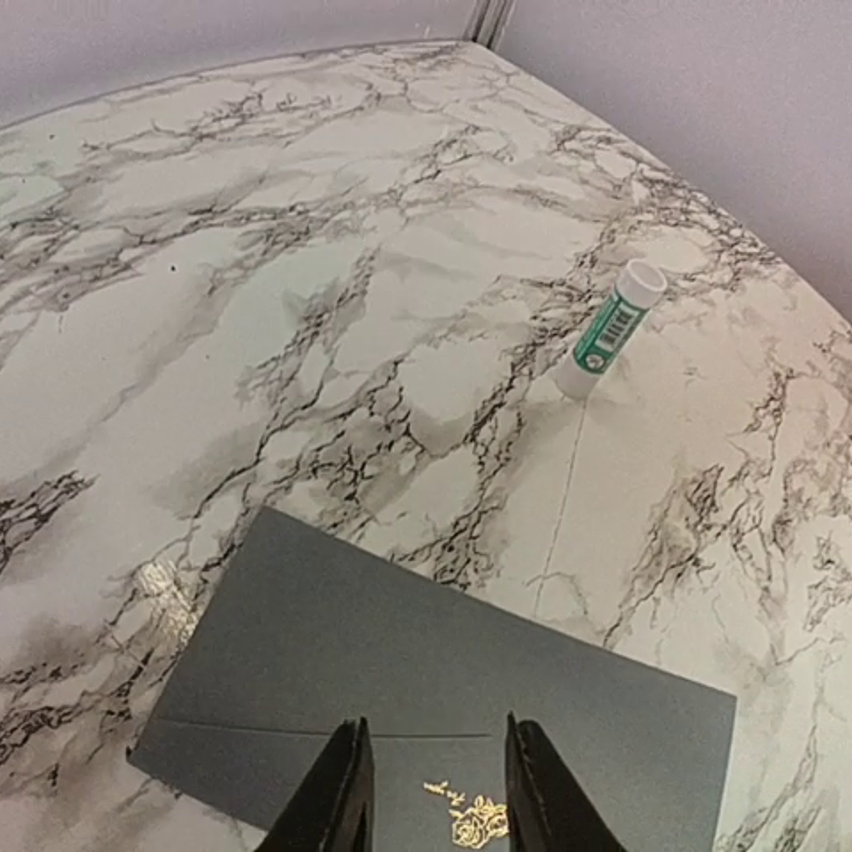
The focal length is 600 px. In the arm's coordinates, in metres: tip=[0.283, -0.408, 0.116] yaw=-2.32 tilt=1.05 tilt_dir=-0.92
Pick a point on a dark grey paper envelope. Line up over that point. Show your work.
Dark grey paper envelope: pixel (318, 634)
Spot straight below the gripper: (352, 772)
Offset right in the picture ≈ -0.014 m
Offset up in the picture ≈ 0.049 m
Picture right, in the arm's axes = (cos(yaw), sin(yaw)) = (cos(-2.32), sin(-2.32)) = (-0.681, -0.732)
Picture up, in the arm's axes = (-sin(yaw), cos(yaw)) = (0.732, -0.681)
Move = offset right × picture right + offset up × picture up = -0.014 × (-0.681, -0.732) + 0.049 × (0.732, -0.681) = (0.045, -0.023) m
Target = tip + move = (0.283, -0.408) + (0.045, -0.023) = (0.328, -0.431) m
Length of the move = √(0.045² + (-0.023)²) = 0.051 m
Lined up already (within 0.02 m)? 0.051 ≥ 0.02, so no
